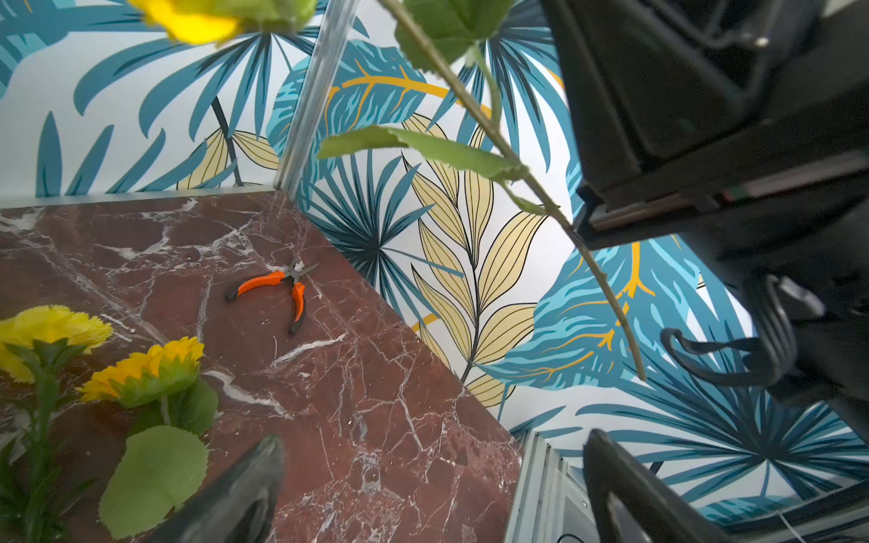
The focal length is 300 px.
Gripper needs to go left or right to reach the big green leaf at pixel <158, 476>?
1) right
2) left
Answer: 2) left
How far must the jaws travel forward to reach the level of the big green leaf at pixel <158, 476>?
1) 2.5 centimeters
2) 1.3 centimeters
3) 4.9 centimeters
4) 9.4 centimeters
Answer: 4) 9.4 centimeters
